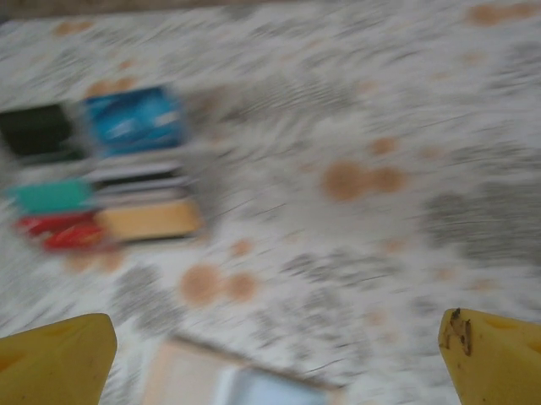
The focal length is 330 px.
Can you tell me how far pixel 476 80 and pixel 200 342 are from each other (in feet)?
1.25

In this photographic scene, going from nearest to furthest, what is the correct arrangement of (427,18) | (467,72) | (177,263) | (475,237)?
(475,237), (177,263), (467,72), (427,18)

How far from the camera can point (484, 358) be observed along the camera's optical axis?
0.249ft

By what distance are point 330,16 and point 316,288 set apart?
1.142ft

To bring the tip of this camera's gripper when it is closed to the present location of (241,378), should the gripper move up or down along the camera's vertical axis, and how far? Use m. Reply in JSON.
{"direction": "down", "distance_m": 0.108}

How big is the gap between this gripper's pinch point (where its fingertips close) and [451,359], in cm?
4.9

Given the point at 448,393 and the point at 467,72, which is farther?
the point at 467,72

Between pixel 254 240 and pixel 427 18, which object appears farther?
pixel 427 18

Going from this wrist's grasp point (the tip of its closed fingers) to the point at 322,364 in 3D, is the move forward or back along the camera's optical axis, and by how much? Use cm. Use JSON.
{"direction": "forward", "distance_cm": 17.4}

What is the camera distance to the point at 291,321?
28.5 centimetres

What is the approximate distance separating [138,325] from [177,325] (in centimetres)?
4.0

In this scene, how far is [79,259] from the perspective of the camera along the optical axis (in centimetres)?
35.2

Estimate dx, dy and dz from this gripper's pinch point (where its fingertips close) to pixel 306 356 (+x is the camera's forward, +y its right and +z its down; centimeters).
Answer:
(17.8, 2.6, 9.2)

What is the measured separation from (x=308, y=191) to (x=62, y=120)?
9.15 inches

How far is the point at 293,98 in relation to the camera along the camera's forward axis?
0.38 metres

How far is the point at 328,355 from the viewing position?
0.27 meters

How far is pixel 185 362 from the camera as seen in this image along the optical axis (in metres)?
0.28

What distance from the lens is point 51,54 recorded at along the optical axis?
20.31 inches

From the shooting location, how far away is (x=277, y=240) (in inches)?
12.49

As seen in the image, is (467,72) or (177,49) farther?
(177,49)

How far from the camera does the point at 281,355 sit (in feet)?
0.90

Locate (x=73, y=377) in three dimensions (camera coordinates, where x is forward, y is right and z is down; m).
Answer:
(0.077, -0.047, 0.041)

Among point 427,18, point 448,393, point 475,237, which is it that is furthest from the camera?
point 427,18

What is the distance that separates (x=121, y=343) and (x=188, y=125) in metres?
0.25

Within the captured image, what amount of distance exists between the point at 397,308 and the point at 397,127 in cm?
18.1

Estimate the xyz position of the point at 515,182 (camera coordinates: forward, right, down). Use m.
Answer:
(0.295, 0.219, -0.018)

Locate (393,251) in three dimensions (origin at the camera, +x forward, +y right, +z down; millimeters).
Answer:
(292, 107, 44)
